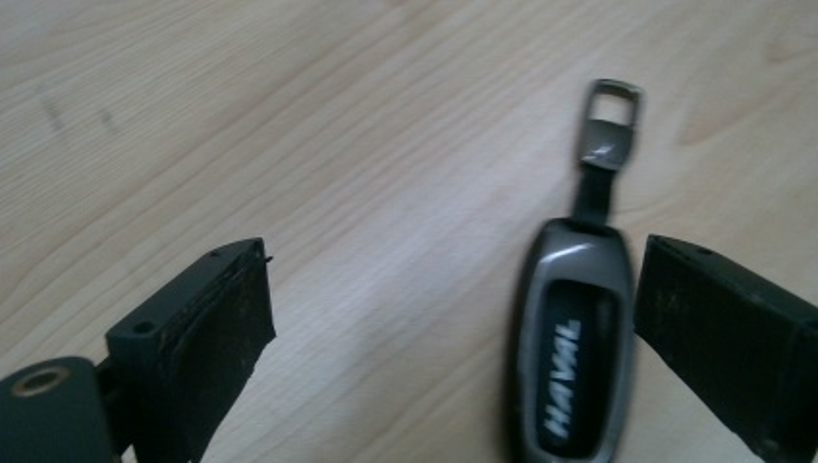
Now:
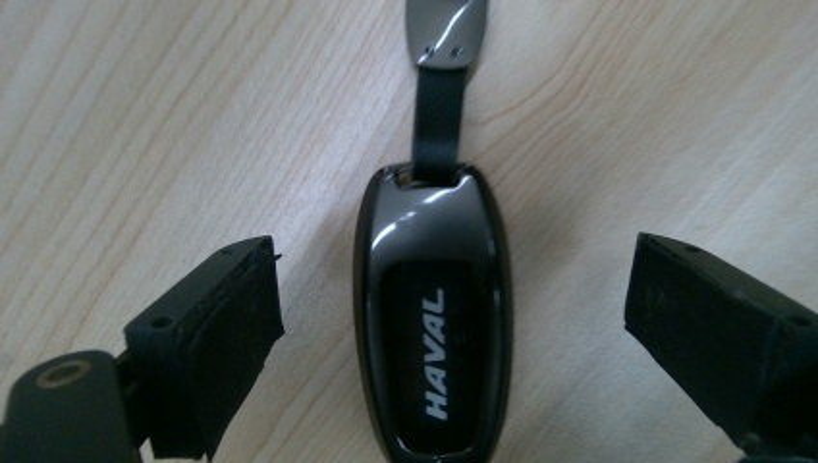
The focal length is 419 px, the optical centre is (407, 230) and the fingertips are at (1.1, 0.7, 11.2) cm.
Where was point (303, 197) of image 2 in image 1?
[479, 233]
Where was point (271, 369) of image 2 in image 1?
[402, 364]
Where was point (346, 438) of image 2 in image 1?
[461, 445]
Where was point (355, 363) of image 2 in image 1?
[491, 371]
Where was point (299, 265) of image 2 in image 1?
[463, 281]
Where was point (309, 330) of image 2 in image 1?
[455, 335]
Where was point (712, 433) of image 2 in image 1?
out of view
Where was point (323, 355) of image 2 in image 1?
[461, 359]
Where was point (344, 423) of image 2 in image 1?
[463, 428]
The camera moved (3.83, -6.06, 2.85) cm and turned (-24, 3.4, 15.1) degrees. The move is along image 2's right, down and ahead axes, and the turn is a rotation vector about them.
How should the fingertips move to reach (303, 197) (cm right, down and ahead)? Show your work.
Match in image 1: (479, 233)
Lens distortion: small
With the camera's turn undone = (479, 233) rotated by (24, -3.4, -15.1) degrees = (433, 32)
Shift in y = 32 − 197 = -165 px
Pixels from centre = 32 − 230 = -198 px
Depth = (focal length × move down − pixels from centre × move ahead) / shift = (419 × (-6.06) − (-198) × 2.85) / (-165) = (-2539.14 − (-564.3)) / (-165) = -1974.84 / (-165) = 12.0 cm
Right of the camera = (x − centre x) × depth / focal length = (303 − 407) × 12.0 / 419 = -3.0 cm
Down from the camera = (y − centre y) × depth / focal length = (197 − 230) × 12.0 / 419 = -0.9 cm
From the fingertips = (right, down, depth) − fingertips = (-3.0, -0.9, 12.0) − (1.1, 0.7, 11.2) = (-4.1, -1.6, 0.8) cm
Between the fingers? maybe
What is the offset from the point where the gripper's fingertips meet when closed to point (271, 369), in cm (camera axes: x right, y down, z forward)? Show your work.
Match in image 1: (402, 364)
Lens distortion: small
With the camera's turn undone = (402, 364) rotated by (24, -3.4, -15.1) degrees = (389, 186)
Shift in y = 186 − 369 = -183 px
Pixels from centre = 186 − 230 = -44 px
Depth = (focal length × move down − pixels from centre × move ahead) / shift = (419 × (-6.06) − (-44) × 2.85) / (-183) = (-2539.14 − (-125.4)) / (-183) = -2413.74 / (-183) = 13.2 cm
Right of the camera = (x − centre x) × depth / focal length = (271 − 407) × 13.2 / 419 = -4.3 cm
Down from the camera = (y − centre y) × depth / focal length = (369 − 230) × 13.2 / 419 = 4.4 cm
From the fingertips = (right, down, depth) − fingertips = (-4.3, 4.4, 13.2) − (1.1, 0.7, 11.2) = (-5.4, 3.7, 2.0) cm
Between the fingers? no
